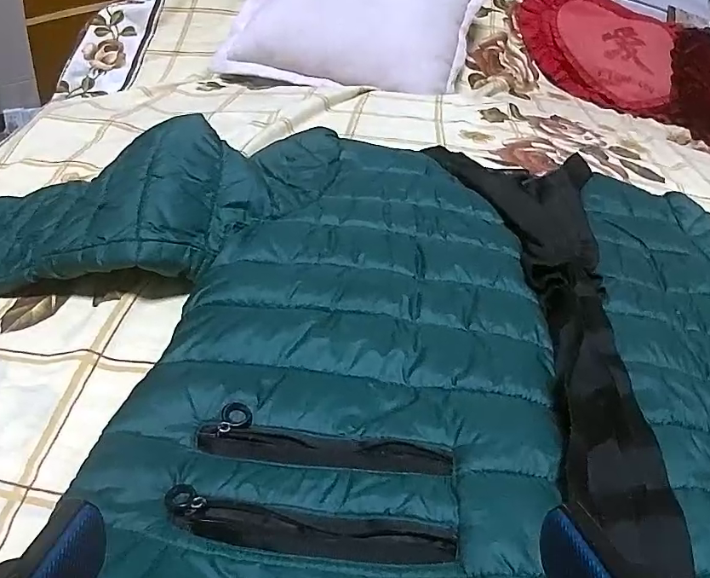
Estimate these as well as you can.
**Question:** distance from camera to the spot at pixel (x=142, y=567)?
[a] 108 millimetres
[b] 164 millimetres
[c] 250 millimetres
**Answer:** [b] 164 millimetres

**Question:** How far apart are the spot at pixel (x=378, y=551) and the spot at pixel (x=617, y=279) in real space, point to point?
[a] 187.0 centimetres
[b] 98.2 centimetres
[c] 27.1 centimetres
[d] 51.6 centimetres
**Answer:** [c] 27.1 centimetres

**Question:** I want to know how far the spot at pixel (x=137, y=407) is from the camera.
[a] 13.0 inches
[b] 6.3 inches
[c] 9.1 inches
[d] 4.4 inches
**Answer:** [c] 9.1 inches

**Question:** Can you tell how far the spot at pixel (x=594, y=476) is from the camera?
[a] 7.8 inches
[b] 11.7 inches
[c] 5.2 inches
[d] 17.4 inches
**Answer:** [a] 7.8 inches

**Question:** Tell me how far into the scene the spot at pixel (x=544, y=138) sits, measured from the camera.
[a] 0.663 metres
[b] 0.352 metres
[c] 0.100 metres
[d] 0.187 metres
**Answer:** [a] 0.663 metres

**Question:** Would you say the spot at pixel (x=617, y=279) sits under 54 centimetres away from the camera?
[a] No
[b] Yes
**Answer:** [b] Yes

